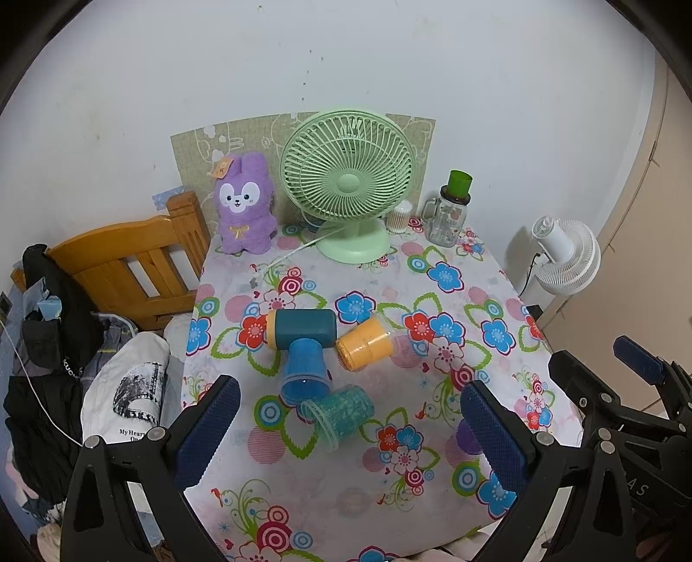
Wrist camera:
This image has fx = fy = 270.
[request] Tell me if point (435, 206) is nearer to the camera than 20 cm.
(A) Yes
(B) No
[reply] B
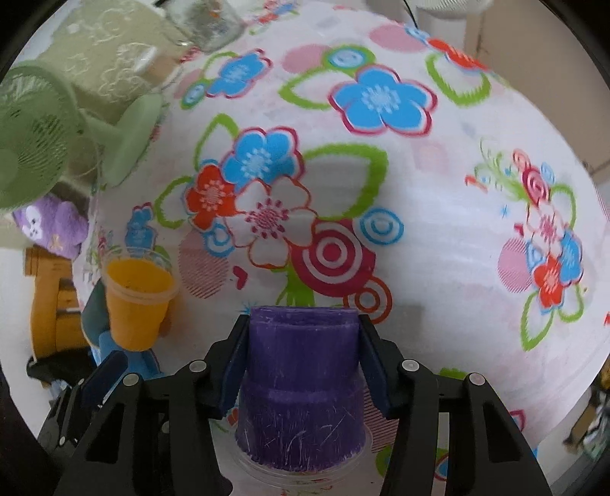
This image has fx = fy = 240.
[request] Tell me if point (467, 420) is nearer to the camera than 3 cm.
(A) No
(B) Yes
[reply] A
